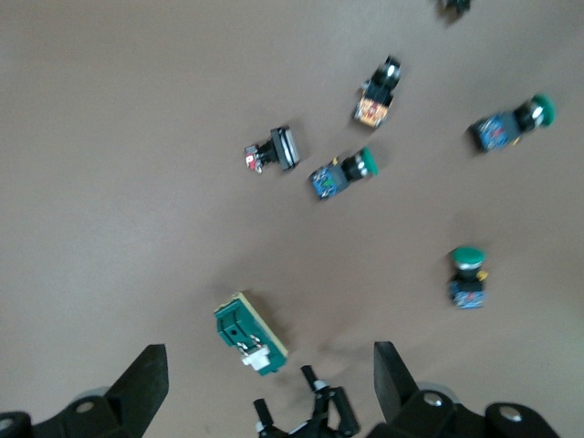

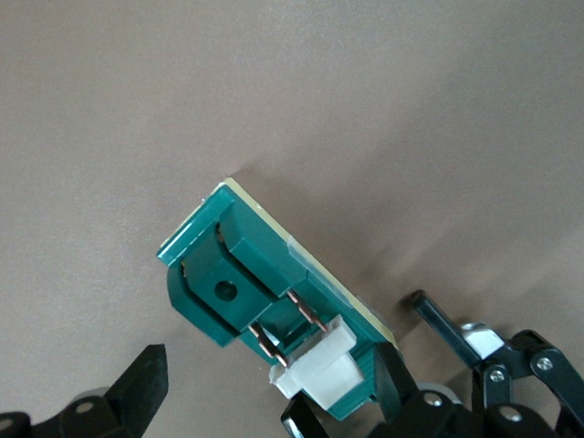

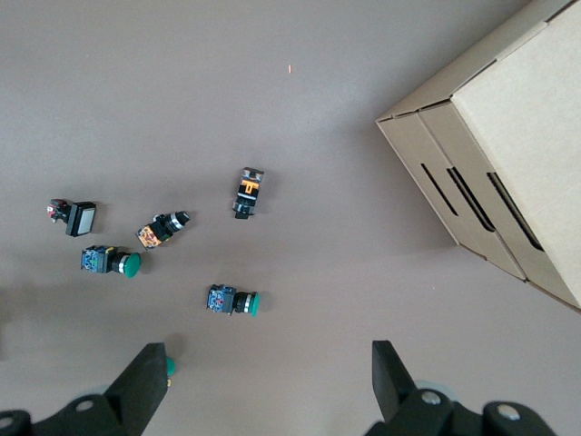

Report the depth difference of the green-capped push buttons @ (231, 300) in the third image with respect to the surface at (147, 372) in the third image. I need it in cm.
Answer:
The green-capped push buttons @ (231, 300) in the third image is farther from the camera than the surface at (147, 372) in the third image by 41.7 centimeters.
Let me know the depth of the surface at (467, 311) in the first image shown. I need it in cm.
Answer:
The camera's distance to the surface at (467, 311) in the first image shown comes out to 49.2 centimeters.
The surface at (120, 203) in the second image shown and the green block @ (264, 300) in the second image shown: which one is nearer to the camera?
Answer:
Between the green block @ (264, 300) in the second image shown and the surface at (120, 203) in the second image shown, the nearer to the camera turns out to be the green block @ (264, 300) in the second image shown.
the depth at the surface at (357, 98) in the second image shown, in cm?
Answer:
The camera is separated from the surface at (357, 98) in the second image shown by 15.8 centimeters.
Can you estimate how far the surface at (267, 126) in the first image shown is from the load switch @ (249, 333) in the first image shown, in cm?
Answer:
The estimated distance from the surface at (267, 126) in the first image shown to the load switch @ (249, 333) in the first image shown is 27.4 centimeters.
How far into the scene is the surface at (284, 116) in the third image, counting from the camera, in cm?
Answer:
Seen from the camera, the surface at (284, 116) in the third image lies at a depth of 52.0 centimeters.
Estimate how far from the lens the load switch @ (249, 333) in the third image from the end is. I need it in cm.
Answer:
The camera's distance to the load switch @ (249, 333) in the third image from the end comes out to 47.6 centimeters.
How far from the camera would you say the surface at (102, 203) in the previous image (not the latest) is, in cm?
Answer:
The range from the camera to the surface at (102, 203) in the previous image (not the latest) is 17.2 centimeters.
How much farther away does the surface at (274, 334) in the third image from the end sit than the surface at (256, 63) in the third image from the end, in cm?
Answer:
The depth of the surface at (274, 334) in the third image from the end minus the depth of the surface at (256, 63) in the third image from the end comes out to 10.2 centimeters.
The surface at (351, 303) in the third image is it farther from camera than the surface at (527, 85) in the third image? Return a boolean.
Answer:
true
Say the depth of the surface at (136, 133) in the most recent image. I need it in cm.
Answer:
The surface at (136, 133) in the most recent image lies at roughly 52.1 centimeters from the camera.
